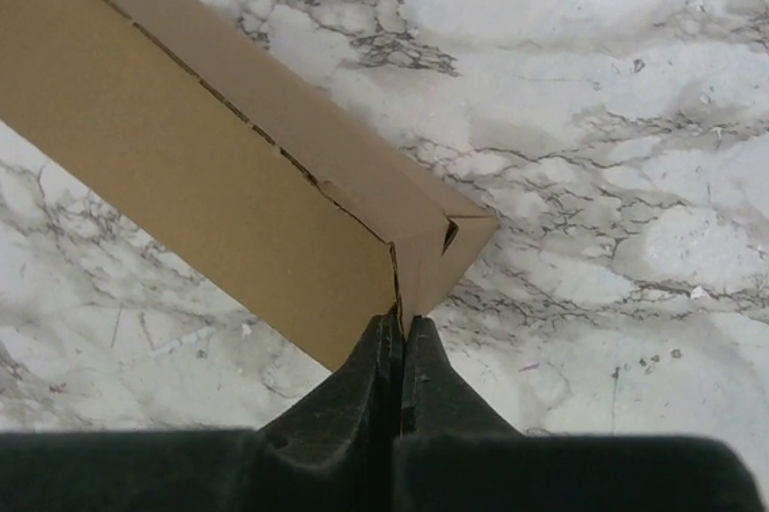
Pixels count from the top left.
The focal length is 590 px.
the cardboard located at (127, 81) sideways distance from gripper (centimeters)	10.0 left
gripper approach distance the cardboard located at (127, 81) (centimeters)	9.8
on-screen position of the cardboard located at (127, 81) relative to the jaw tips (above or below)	above
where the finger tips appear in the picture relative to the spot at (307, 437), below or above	above
